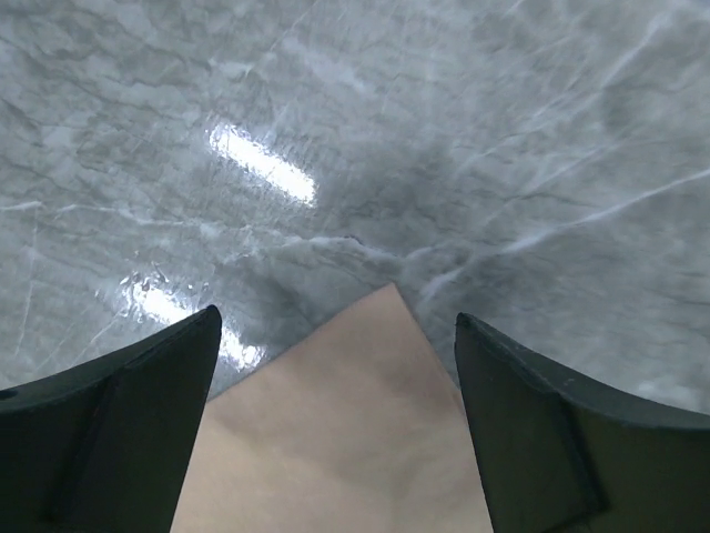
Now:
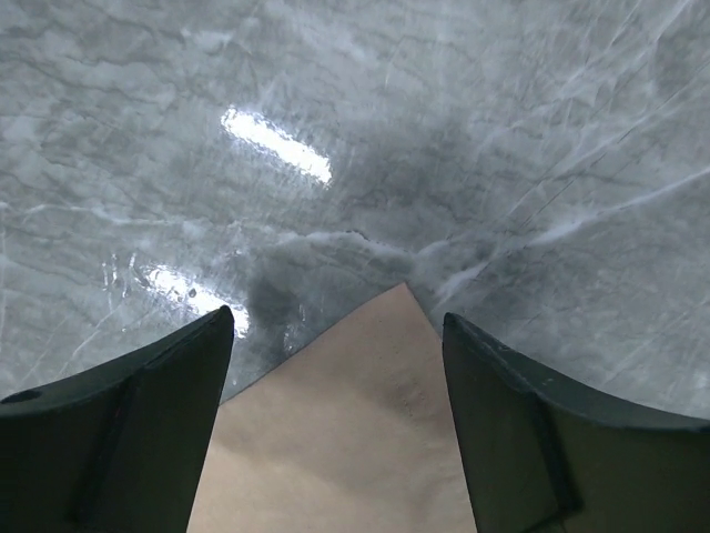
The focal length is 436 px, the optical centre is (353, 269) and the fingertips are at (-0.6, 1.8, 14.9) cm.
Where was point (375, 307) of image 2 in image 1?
[367, 304]
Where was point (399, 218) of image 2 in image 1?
[390, 226]
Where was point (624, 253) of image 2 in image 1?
[579, 262]
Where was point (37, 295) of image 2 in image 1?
[61, 286]
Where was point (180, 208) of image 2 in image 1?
[198, 211]
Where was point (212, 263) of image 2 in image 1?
[224, 261]
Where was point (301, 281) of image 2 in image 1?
[303, 279]
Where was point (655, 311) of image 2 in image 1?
[605, 313]
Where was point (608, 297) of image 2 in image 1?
[566, 299]
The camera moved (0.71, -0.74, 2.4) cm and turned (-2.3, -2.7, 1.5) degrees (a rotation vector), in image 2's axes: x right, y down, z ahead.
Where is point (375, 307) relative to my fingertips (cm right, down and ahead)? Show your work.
Match in image 1: (367, 304)
Lens distortion: small
Corrected for the turn = (367, 304) rotated by (2.3, 2.7, -1.5) degrees = (388, 286)
Parallax in y = 286 - 307 = -21 px
Pixels from centre = 286 - 269 = 17 px
Depth = (focal length * move down - pixels from centre * move ahead) / parallax = (436 * (-0.74) - 17 * 2.4) / (-21) = (-322.64 - 40.8) / (-21) = -363.44 / (-21) = 17.3 cm
Right of the camera = (x - centre x) * depth / focal length = (375 - 353) * 17.3 / 436 = 0.9 cm
Down from the camera = (y - centre y) * depth / focal length = (307 - 269) * 17.3 / 436 = 1.5 cm
Offset = (right, down, depth) - fingertips = (0.9, 1.5, 17.3) - (-0.6, 1.8, 14.9) = (1.5, -0.3, 2.4) cm
Between the fingers? no
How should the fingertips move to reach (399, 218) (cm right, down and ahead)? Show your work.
Match in image 1: (390, 226)
Lens distortion: small
Corrected for the turn = (390, 226) rotated by (2.3, 2.7, -1.5) degrees = (410, 207)
Parallax in x = 410 - 399 = 11 px
Pixels from centre = 410 - 353 = 57 px
Depth = (focal length * move right - pixels from centre * move ahead) / parallax = (436 * 0.71 - 57 * 2.4) / 11 = (309.56 - 136.8) / 11 = 172.76 / 11 = 15.7 cm
Right of the camera = (x - centre x) * depth / focal length = (399 - 353) * 15.7 / 436 = 1.7 cm
Down from the camera = (y - centre y) * depth / focal length = (218 - 269) * 15.7 / 436 = -1.8 cm
Offset = (right, down, depth) - fingertips = (1.7, -1.8, 15.7) - (-0.6, 1.8, 14.9) = (2.3, -3.6, 0.8) cm
Between the fingers? no
